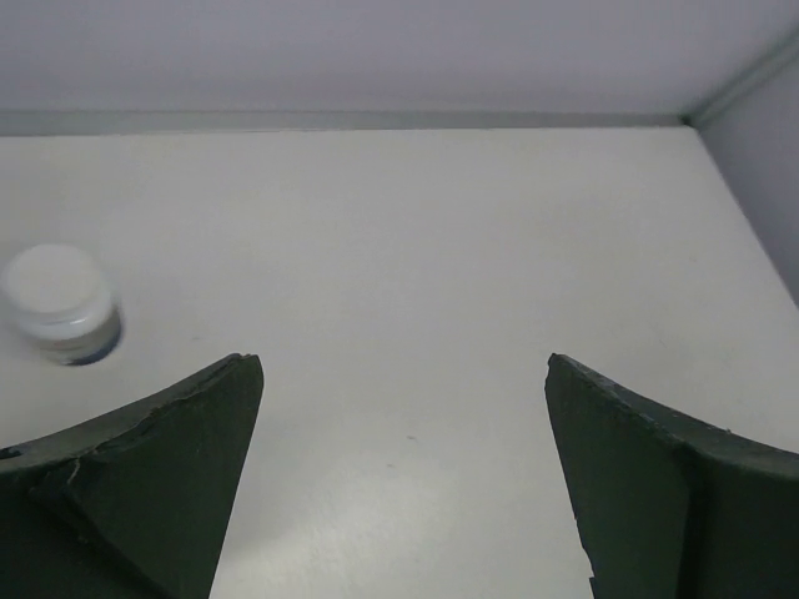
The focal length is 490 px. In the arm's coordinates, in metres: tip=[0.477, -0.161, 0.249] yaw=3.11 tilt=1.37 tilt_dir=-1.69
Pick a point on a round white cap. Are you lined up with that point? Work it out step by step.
Round white cap: pixel (51, 280)
Going straight down, the gripper lands at: (278, 467)
Offset right in the image ≈ -0.140 m
Offset up in the image ≈ 0.074 m
Image right, in the arm's axes = (cos(yaw), sin(yaw)) = (cos(3.11), sin(3.11)) = (-1.000, 0.032)
Image up, in the arm's axes = (-sin(yaw), cos(yaw)) = (-0.032, -1.000)
Move = offset right × image right + offset up × image up = -0.140 × (-1.000, 0.032) + 0.074 × (-0.032, -1.000) = (0.138, -0.078) m
Target = tip + move = (0.477, -0.161) + (0.138, -0.078) = (0.615, -0.239) m
Distance to move = √(0.138² + (-0.078)²) = 0.159 m
Lined up (within 0.02 m)? 0.159 ≥ 0.02, so no
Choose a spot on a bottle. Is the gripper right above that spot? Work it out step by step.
Bottle: pixel (63, 305)
Going straight down, the gripper lands at: (278, 467)
Offset right in the image ≈ -0.134 m
Offset up in the image ≈ 0.064 m
Image right, in the arm's axes = (cos(yaw), sin(yaw)) = (cos(3.11), sin(3.11)) = (-1.000, 0.032)
Image up, in the arm's axes = (-sin(yaw), cos(yaw)) = (-0.032, -1.000)
Move = offset right × image right + offset up × image up = -0.134 × (-1.000, 0.032) + 0.064 × (-0.032, -1.000) = (0.132, -0.068) m
Target = tip + move = (0.477, -0.161) + (0.132, -0.068) = (0.609, -0.229) m
Distance to move = √(0.132² + (-0.068)²) = 0.148 m
Lined up (within 0.02 m)? 0.148 ≥ 0.02, so no
